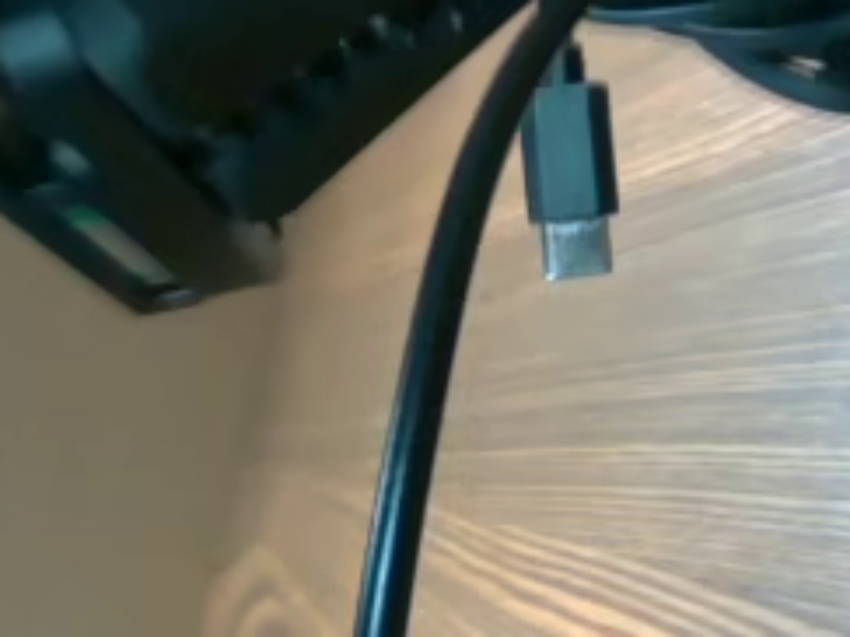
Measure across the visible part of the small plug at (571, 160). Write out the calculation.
Physical size: about 1.0 cm
Opposite edges: (527, 163), (614, 158)
Apparent size = sqrt((614 - 527)^2 + (163 - 158)^2) = 87 px
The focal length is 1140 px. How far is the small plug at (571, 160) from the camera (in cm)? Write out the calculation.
Depth = focal length * physical size / apparent size = 1140 * 1.0 / 87 = 13.1 cm
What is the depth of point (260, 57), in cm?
12.8
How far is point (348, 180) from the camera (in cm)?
76.8
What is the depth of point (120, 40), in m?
0.116
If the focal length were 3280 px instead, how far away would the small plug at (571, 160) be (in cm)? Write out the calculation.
Depth = focal length * physical size / apparent size = 3280 * 1.0 / 87 = 37.7 cm
